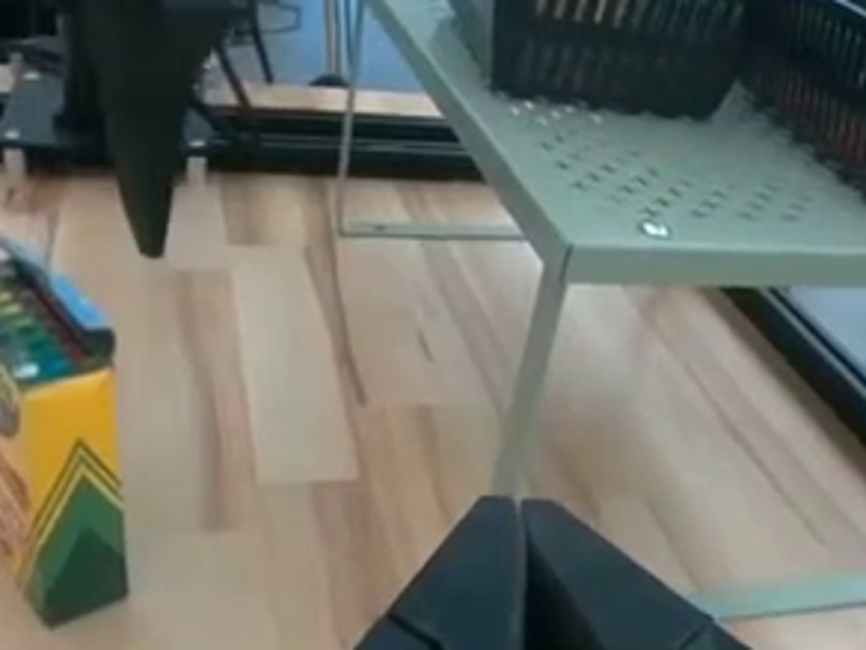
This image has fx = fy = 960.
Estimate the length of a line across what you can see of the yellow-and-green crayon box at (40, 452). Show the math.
Physical size ≈ 11.6 cm
Edges: (24, 261), (55, 625)
Apparent size = √((55 - 24)² + (625 - 261)²) = 365 px
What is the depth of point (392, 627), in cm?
7.3
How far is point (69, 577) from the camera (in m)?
0.304
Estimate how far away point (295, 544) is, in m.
0.359
